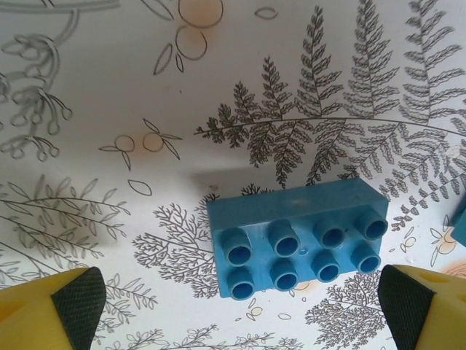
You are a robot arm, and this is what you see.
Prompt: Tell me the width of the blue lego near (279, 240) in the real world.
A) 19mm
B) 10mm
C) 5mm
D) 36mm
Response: D)

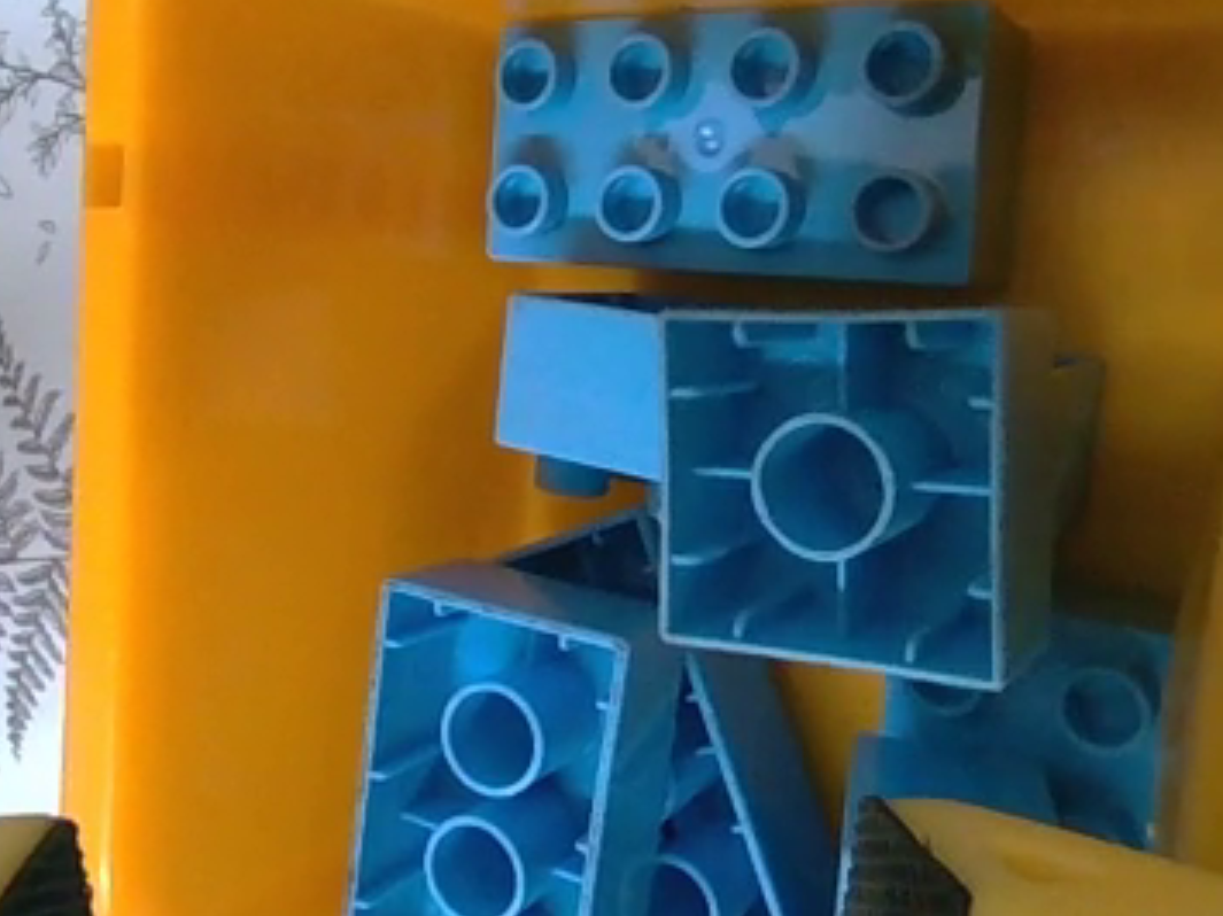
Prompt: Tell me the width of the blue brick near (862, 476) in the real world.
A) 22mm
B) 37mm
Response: B)

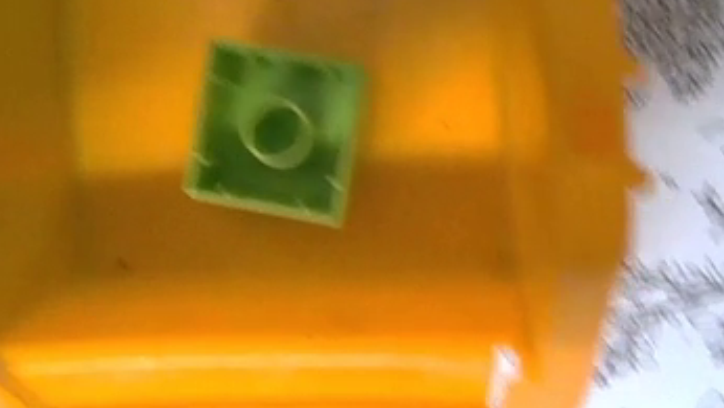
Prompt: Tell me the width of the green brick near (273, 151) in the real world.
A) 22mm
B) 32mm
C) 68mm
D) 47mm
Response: B)

